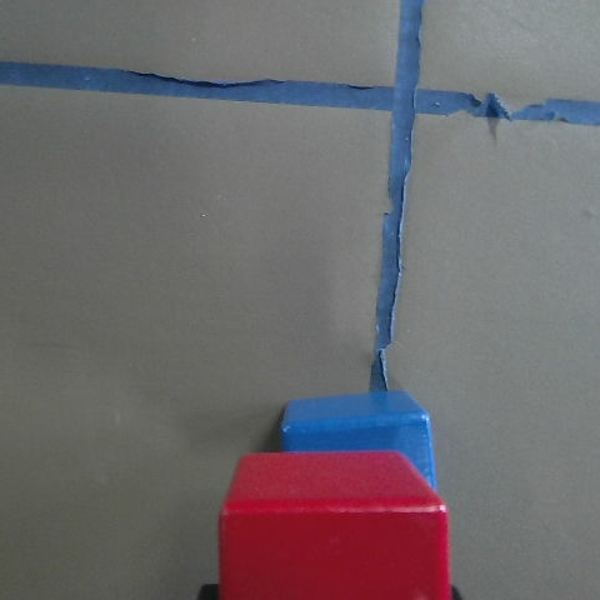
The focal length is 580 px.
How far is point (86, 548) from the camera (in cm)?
24.7
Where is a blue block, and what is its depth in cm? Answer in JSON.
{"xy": [378, 419], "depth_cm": 19.8}
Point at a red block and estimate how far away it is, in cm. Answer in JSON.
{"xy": [321, 525], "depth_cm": 13.2}
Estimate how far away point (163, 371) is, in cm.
24.6
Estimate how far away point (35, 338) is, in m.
0.25
